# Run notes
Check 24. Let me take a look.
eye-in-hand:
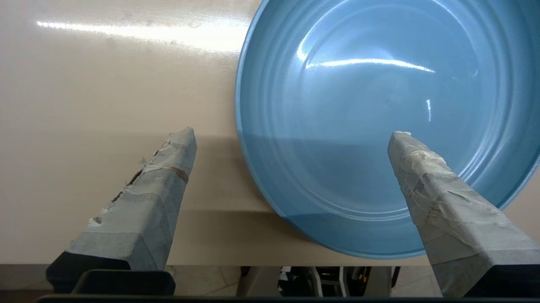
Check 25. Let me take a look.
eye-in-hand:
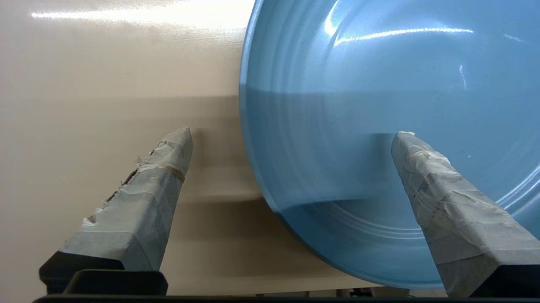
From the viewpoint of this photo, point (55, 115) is 0.14 m away.
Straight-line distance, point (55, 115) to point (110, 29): 0.05 m.
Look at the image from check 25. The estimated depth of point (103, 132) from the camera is 0.15 m.
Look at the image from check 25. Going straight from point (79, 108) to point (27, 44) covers 0.04 m.
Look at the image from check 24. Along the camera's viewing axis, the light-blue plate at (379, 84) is 0.18 m out.
